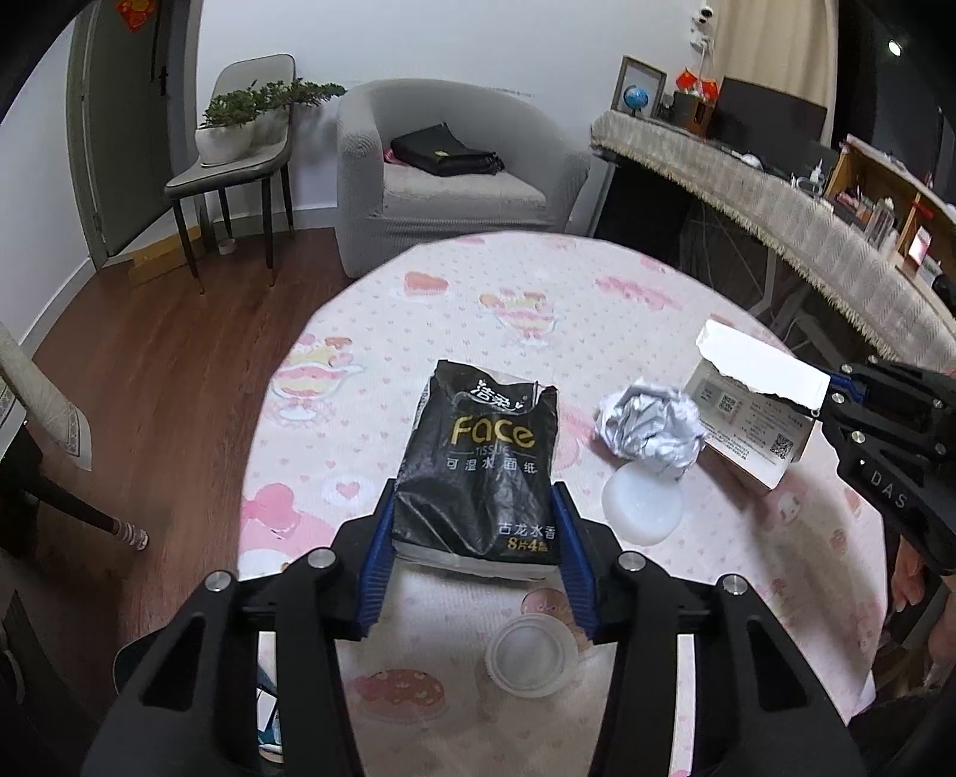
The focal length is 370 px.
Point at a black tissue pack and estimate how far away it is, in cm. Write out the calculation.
Pixel: (481, 455)
Edge pixels: (405, 448), (550, 480)
Span in pixels = √((550 - 405)² + (480 - 448)²) = 148 px
Physical span ≈ 4.8 cm
Distance = focal length · physical span / span in pixels = 370 · 4.8 / 148 = 12.0 cm
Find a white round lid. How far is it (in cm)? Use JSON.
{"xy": [643, 508], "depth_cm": 14.1}
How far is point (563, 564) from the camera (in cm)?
9.4
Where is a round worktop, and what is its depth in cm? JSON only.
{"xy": [419, 335], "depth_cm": 20.6}
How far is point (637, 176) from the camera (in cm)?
118.4
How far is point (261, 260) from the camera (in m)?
1.174
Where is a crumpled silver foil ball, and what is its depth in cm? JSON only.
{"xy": [652, 428], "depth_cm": 14.1}
